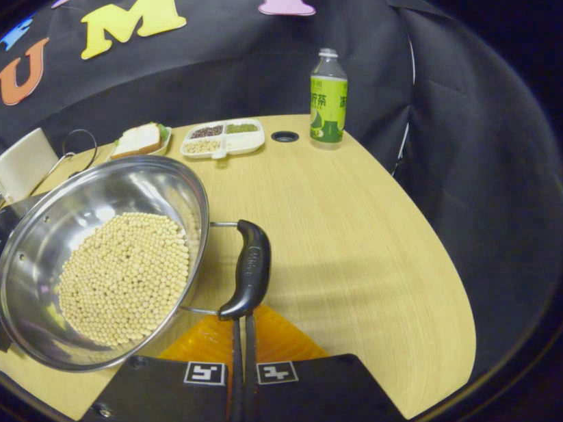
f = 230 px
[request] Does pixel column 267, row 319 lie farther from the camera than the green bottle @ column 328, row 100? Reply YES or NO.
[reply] NO
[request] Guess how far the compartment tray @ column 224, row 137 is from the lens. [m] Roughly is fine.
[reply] 0.39 meters
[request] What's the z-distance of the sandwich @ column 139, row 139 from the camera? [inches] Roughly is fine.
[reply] 15 inches
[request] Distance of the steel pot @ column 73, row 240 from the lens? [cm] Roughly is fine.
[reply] 19 centimeters
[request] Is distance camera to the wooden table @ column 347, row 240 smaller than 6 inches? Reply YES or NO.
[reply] NO
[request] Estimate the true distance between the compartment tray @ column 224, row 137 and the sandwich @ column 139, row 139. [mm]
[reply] 190 millimeters
